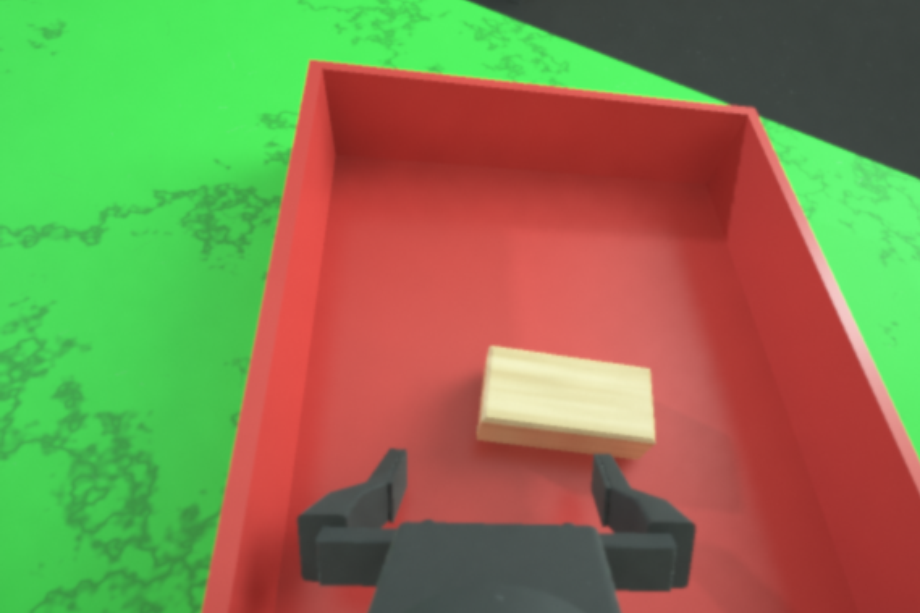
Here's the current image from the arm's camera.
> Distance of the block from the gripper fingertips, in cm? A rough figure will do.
3 centimeters
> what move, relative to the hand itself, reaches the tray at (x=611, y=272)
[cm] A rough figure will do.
right 5 centimeters; up 6 centimeters; forward 9 centimeters
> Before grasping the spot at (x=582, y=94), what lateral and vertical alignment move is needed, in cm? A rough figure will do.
right 4 centimeters; up 14 centimeters
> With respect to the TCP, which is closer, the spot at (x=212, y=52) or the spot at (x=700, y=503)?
the spot at (x=700, y=503)
